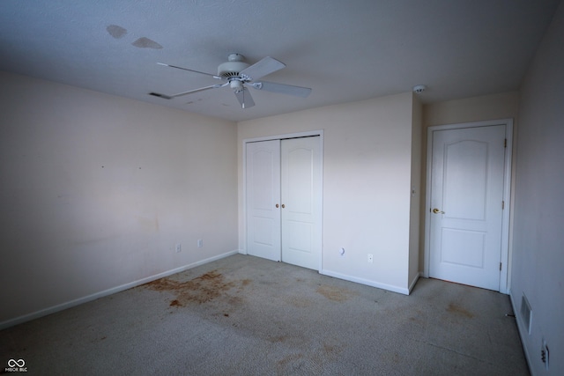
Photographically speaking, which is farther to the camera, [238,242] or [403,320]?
[238,242]

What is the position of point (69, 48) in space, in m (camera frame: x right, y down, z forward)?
(-1.65, -1.08, 2.03)

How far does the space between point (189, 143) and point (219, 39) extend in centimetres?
237

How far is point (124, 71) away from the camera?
246 centimetres

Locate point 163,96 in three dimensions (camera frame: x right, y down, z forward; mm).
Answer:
(-1455, -1125, 3205)

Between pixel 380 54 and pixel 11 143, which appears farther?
pixel 11 143

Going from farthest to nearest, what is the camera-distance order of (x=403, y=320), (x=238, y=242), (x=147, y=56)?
1. (x=238, y=242)
2. (x=403, y=320)
3. (x=147, y=56)

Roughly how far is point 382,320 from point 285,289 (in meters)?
1.20

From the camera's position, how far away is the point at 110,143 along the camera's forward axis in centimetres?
316

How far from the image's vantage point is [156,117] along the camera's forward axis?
142 inches

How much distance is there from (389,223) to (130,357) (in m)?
2.93

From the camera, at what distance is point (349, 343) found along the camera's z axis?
225 cm

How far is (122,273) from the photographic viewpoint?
330cm

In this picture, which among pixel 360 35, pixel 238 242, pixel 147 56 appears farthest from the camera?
pixel 238 242

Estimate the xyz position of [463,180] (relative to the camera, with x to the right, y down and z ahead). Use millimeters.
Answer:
(2355, -91, 3379)

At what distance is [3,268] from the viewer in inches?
97.1

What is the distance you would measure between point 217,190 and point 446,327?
11.7ft

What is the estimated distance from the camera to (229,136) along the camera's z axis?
15.2 feet

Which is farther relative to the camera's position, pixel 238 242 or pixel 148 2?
pixel 238 242

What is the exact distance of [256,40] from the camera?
1.88 meters

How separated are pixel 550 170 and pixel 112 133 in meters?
4.07

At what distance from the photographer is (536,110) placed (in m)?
2.06

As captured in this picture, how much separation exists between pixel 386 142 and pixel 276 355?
259 cm
